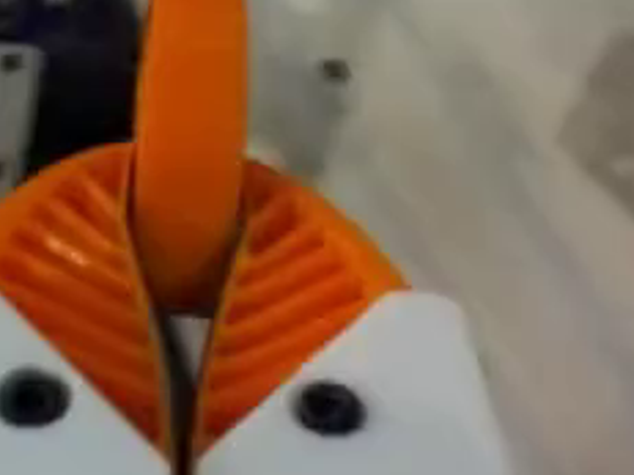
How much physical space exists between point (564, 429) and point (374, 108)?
0.450 feet

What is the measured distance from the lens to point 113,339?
0.158 metres

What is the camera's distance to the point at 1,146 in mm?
319

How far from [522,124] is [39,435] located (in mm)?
248

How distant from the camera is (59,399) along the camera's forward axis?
0.463 feet

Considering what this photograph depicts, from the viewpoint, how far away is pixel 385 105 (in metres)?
0.395

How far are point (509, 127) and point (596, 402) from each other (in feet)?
0.302

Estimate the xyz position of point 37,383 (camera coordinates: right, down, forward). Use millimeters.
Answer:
(-40, 21, 142)

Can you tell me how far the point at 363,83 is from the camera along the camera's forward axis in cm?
40.3

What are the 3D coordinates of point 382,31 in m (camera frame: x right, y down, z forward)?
(0.025, -0.081, 0.395)

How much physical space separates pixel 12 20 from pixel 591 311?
0.204 m

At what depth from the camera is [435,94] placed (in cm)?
37.6

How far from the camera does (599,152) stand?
1.071 feet

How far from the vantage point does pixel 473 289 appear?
363 millimetres

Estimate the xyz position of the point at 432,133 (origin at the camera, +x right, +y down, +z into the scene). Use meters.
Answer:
(0.041, -0.039, 0.377)

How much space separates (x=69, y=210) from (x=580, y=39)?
21.0 centimetres

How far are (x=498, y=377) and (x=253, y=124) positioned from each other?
16.6 centimetres

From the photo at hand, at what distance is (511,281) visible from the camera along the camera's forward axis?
35.1 centimetres
